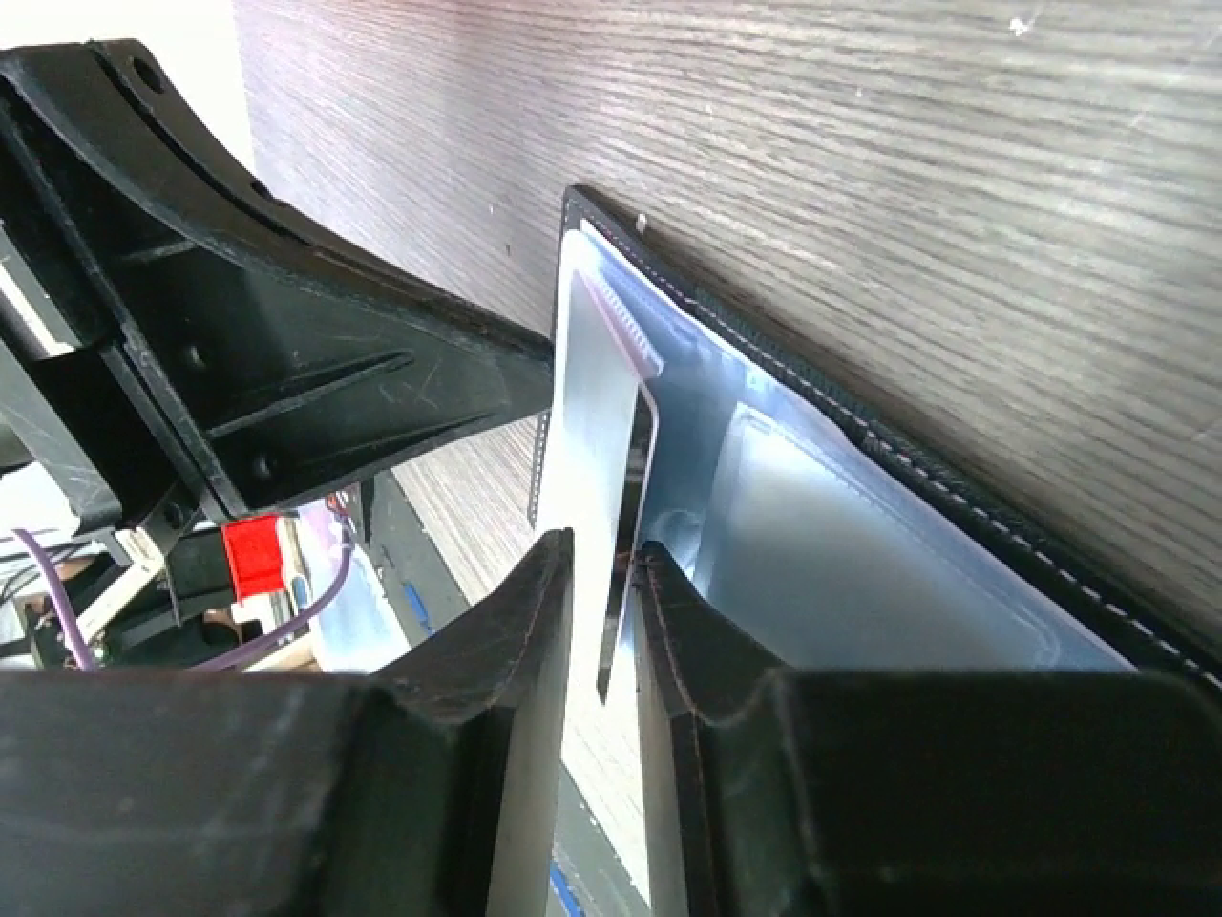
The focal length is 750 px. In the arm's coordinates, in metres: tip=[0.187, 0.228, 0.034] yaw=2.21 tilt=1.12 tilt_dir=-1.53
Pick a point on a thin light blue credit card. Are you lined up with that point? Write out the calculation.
Thin light blue credit card: pixel (608, 440)
Spot straight below the gripper: (611, 545)
Error right in the image ≈ -0.006 m
Error up in the image ≈ 0.020 m
Image right, in the arm's axes = (cos(yaw), sin(yaw)) = (cos(2.21), sin(2.21)) = (-0.597, 0.803)
Image up, in the arm's axes = (-sin(yaw), cos(yaw)) = (-0.803, -0.597)
Move = error right × image right + error up × image up = -0.006 × (-0.597, 0.803) + 0.020 × (-0.803, -0.597) = (-0.012, -0.017) m
Target = tip + move = (0.187, 0.228) + (-0.012, -0.017) = (0.175, 0.211) m
Length of the move = √((-0.012)² + (-0.017)²) = 0.021 m
Lined up (within 0.02 m)? 0.021 ≥ 0.02, so no
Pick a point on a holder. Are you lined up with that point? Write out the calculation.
Holder: pixel (919, 574)
Spot straight below the gripper: (611, 545)
Error right in the image ≈ 0.059 m
Error up in the image ≈ 0.017 m, after correcting for the viewing angle (in raw pixels, the point is below the landing spot)
Image right, in the arm's axes = (cos(yaw), sin(yaw)) = (cos(2.21), sin(2.21)) = (-0.597, 0.803)
Image up, in the arm's axes = (-sin(yaw), cos(yaw)) = (-0.803, -0.597)
Move = error right × image right + error up × image up = 0.059 × (-0.597, 0.803) + 0.017 × (-0.803, -0.597) = (-0.049, 0.037) m
Target = tip + move = (0.187, 0.228) + (-0.049, 0.037) = (0.138, 0.265) m
Length of the move = √((-0.049)² + 0.037²) = 0.061 m
Lined up (within 0.02 m)? 0.061 ≥ 0.02, so no
